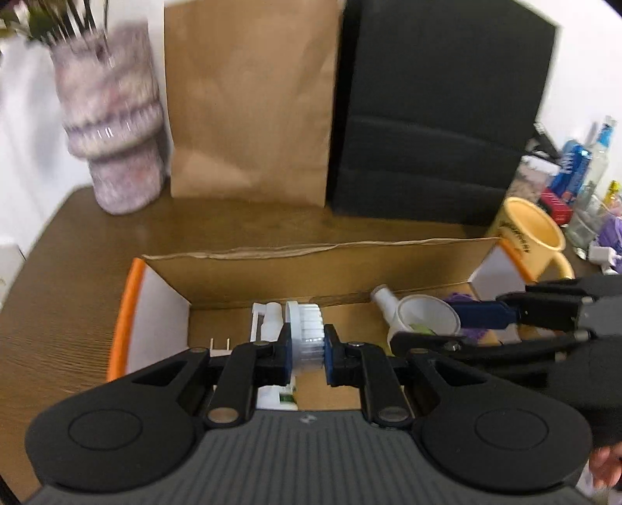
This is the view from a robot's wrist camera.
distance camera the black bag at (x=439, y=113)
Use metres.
0.26
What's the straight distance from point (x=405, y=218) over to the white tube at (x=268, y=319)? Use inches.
9
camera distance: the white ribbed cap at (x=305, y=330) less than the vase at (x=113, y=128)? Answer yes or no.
yes
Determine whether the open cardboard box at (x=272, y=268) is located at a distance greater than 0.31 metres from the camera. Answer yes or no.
no
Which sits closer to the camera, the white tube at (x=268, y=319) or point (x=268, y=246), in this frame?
white tube at (x=268, y=319)
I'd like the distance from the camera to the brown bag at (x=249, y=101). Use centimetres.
28
